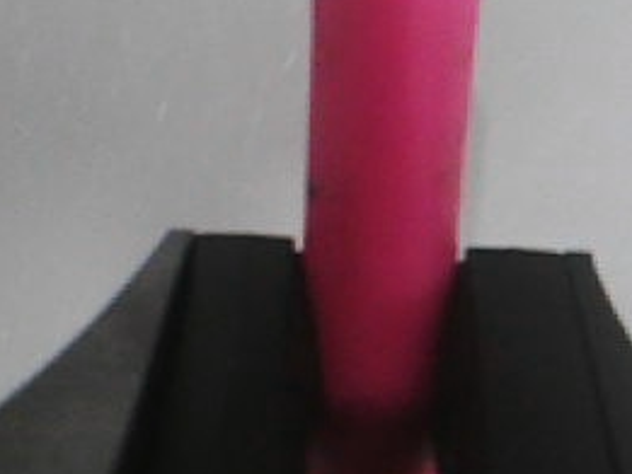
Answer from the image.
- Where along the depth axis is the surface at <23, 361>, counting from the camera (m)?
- Looks like 0.160 m.
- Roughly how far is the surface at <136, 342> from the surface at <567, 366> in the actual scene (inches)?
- Best guess: 1.3 in.
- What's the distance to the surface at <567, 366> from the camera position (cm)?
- I'd say 9.6 cm.
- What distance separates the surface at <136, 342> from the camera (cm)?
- The depth is 9.6 cm.
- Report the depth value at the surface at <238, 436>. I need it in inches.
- I'd estimate 3.5 in.
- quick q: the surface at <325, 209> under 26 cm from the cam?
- yes
